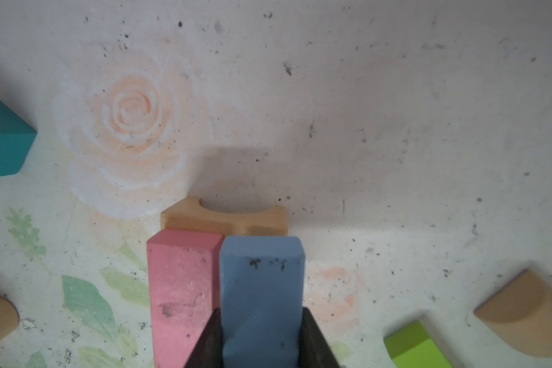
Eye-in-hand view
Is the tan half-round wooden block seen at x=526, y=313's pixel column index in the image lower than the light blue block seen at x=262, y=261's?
No.
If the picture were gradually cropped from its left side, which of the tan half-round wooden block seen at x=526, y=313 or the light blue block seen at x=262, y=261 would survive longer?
The tan half-round wooden block.
